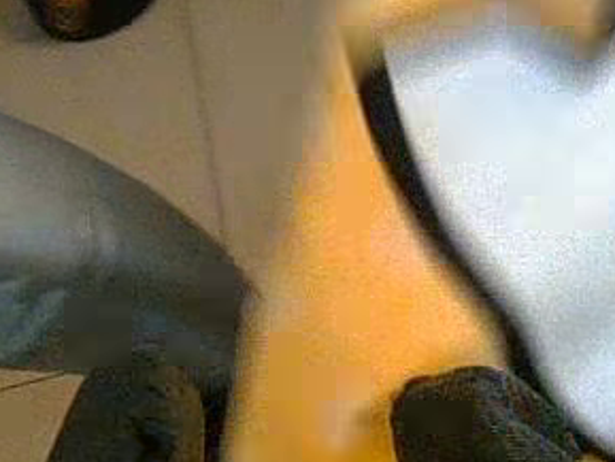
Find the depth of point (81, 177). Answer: about 35.9 cm
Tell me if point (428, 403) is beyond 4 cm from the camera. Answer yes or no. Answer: yes
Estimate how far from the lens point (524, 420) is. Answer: about 8.5 cm
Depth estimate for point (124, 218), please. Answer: about 36.9 cm
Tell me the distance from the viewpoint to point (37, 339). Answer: about 35.0 cm
